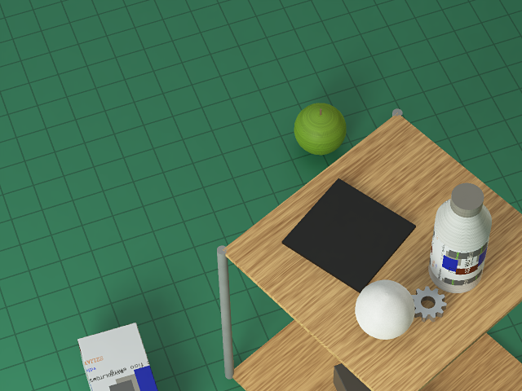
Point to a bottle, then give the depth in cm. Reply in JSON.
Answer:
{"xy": [460, 240], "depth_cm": 153.2}

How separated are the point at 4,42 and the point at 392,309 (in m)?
0.810

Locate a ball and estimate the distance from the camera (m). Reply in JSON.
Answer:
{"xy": [385, 309], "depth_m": 1.538}

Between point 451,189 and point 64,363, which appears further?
point 64,363

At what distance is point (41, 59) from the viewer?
83.43 inches

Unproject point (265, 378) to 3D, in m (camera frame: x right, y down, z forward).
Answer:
(0.005, 0.206, 1.852)

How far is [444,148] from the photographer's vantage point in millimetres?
2032

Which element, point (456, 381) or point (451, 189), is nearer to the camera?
point (451, 189)

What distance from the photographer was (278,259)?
1632 mm

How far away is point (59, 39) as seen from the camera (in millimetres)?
2137

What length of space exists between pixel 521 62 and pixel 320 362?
50.9 cm

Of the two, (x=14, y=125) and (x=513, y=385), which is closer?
(x=513, y=385)

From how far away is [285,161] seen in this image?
2.024m

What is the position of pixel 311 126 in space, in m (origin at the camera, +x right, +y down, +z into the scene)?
(0.061, -0.083, 1.986)

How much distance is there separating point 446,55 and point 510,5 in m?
0.123

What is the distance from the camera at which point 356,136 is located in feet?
6.708

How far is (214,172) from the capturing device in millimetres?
2017

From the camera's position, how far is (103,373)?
179.4cm

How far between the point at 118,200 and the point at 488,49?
20.42 inches
